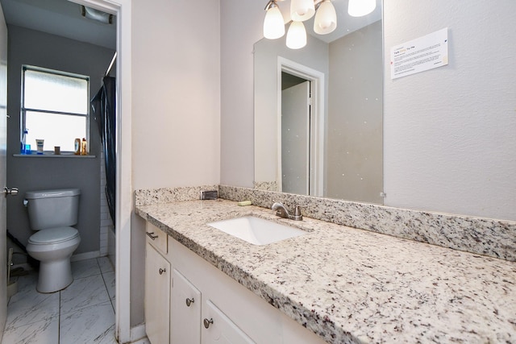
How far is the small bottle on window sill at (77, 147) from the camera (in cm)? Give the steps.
Endpoints: (77, 138), (77, 155)
Physical size ≈ 18.6 cm
Apparent size = 155 - 138 = 17 px
Focal length ≈ 230 px
Depth = focal length × physical size / apparent size = 230 × 18.6 / 17 = 251.6 cm
